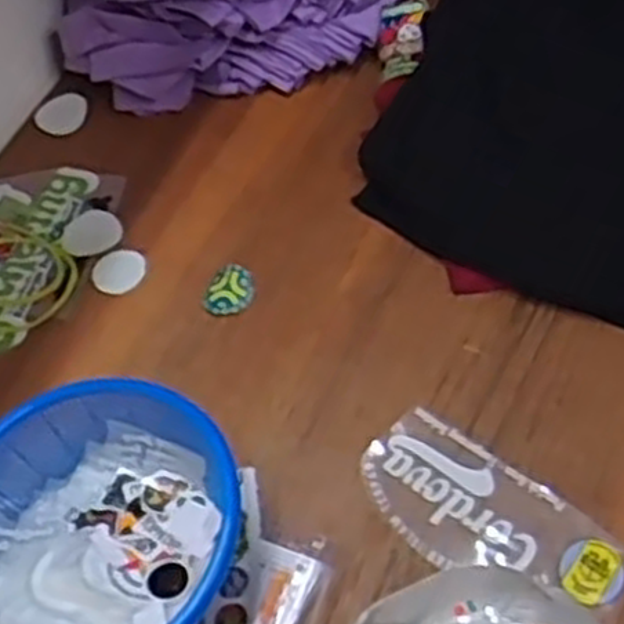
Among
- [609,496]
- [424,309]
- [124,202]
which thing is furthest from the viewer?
[124,202]

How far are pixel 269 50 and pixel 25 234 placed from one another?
1.111 ft

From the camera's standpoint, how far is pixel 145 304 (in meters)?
1.008

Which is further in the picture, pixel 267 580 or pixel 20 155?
pixel 20 155

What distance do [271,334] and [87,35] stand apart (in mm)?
422

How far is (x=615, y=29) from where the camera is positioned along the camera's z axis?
1.048 metres

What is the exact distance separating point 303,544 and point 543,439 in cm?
22.9

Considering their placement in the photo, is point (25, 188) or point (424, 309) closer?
point (424, 309)

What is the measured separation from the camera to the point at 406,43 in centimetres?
106.9

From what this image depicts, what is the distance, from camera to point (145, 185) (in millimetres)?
1092

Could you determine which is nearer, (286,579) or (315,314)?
(286,579)

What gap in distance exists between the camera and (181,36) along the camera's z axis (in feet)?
3.533

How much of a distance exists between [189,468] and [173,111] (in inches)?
18.30

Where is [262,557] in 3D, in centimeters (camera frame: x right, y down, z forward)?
(-4.0, 20.7, 85.2)

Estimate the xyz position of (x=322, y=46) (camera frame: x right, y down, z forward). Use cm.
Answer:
(1.2, -30.5, 110.3)

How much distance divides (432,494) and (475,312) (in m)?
0.183

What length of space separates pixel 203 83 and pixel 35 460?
501 mm

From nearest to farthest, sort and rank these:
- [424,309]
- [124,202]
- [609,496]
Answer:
[609,496] < [424,309] < [124,202]

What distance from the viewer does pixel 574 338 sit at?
2.978 ft

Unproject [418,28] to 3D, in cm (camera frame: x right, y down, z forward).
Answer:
(11.8, -31.4, 105.7)

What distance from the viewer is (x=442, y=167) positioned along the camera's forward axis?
98.5 cm

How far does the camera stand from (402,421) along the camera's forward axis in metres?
0.897

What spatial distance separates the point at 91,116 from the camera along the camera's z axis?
1154mm
